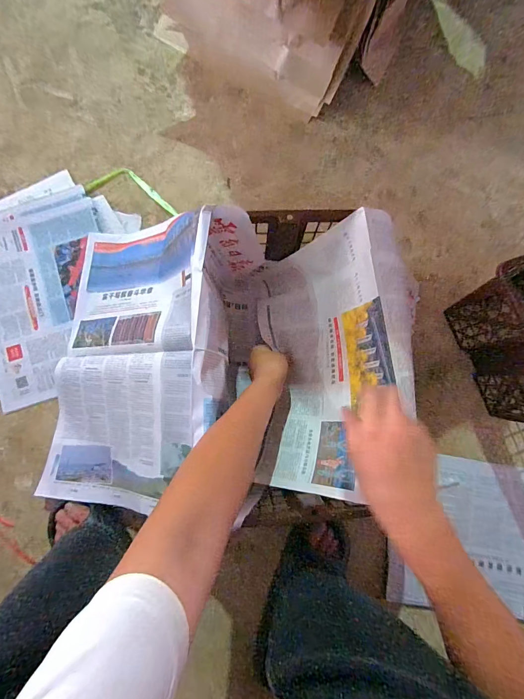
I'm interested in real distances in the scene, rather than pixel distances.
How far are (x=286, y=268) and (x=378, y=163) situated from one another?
0.392 m

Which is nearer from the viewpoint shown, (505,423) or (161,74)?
(505,423)

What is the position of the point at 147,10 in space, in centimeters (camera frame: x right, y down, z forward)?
(-28.0, -83.1, 81.4)

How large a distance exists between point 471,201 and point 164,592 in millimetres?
947

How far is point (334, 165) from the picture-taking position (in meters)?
0.777

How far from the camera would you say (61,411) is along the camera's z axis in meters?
0.642

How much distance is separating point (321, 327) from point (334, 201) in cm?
34.2

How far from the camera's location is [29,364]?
656 millimetres

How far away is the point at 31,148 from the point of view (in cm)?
73.2

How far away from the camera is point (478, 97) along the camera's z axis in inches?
32.56

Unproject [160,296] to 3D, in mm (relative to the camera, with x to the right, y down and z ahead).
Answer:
(-179, -93, 586)

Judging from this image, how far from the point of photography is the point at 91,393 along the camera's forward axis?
608mm

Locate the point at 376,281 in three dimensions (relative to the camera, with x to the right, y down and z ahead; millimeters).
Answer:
(171, -101, 496)

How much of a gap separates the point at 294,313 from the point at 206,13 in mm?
716

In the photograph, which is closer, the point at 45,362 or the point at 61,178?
the point at 45,362

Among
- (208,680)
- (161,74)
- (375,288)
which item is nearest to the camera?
(375,288)

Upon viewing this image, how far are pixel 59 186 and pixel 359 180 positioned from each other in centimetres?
66.8

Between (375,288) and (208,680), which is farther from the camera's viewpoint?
(208,680)

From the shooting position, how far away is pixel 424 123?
2.646ft

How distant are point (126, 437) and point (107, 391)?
88 millimetres

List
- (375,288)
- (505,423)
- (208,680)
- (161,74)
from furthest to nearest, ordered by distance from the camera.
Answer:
1. (161,74)
2. (505,423)
3. (208,680)
4. (375,288)

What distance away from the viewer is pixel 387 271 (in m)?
0.513

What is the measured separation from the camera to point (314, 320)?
0.624m
